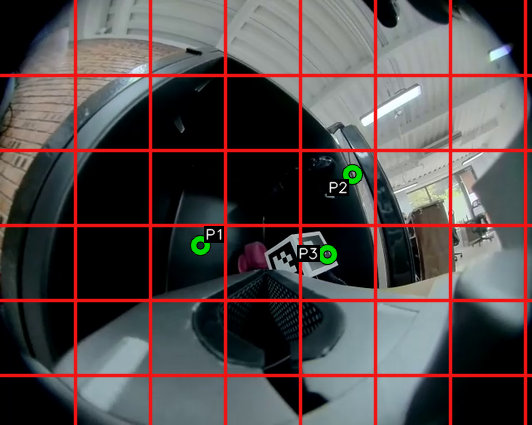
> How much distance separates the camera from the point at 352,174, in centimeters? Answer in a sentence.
The point at 352,174 sits about 24.4 centimeters away.
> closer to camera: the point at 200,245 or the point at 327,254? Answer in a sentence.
That's the point at 327,254.
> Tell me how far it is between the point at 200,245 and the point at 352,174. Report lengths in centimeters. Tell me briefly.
Somewhere around 41.2 centimeters.
